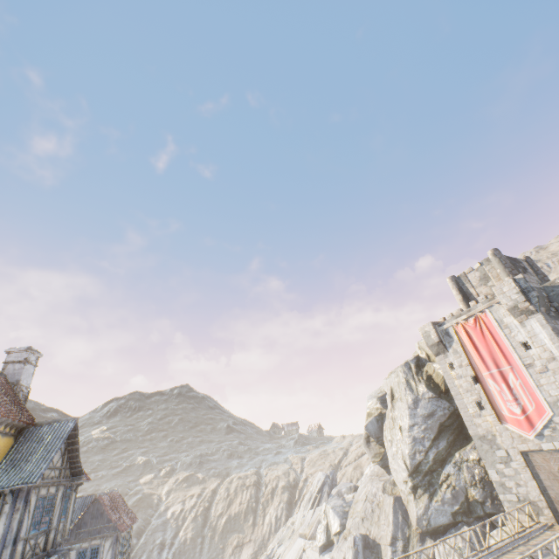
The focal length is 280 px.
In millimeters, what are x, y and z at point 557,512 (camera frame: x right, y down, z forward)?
(17682, 14795, 17766)

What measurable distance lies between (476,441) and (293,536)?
1241 inches

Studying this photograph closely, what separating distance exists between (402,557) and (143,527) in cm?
5625

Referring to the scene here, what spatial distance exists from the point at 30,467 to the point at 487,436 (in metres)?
29.3

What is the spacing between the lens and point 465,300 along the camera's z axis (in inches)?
1131

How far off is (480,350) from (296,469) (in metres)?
57.8

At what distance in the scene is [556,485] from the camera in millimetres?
17922

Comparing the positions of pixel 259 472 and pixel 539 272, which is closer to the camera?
pixel 539 272

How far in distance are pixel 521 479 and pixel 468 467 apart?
4643mm

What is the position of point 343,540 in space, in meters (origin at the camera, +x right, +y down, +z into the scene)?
(7.14, 29.00, 31.09)

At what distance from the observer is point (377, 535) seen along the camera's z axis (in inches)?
1123

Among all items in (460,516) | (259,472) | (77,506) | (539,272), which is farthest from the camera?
(259,472)

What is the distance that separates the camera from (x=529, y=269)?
28.5m

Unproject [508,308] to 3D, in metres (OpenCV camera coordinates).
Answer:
(16.97, 2.17, 20.69)

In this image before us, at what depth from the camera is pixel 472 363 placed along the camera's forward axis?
23.0m

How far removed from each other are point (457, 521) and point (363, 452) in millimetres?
40012

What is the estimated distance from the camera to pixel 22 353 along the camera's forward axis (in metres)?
18.1

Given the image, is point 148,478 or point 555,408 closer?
point 555,408

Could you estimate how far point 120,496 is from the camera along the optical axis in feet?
99.5

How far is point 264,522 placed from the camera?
47.6 meters

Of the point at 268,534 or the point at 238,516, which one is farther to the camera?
the point at 238,516

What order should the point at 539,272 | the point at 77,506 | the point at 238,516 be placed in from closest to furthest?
the point at 77,506 < the point at 539,272 < the point at 238,516

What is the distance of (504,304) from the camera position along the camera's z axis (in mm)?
20953
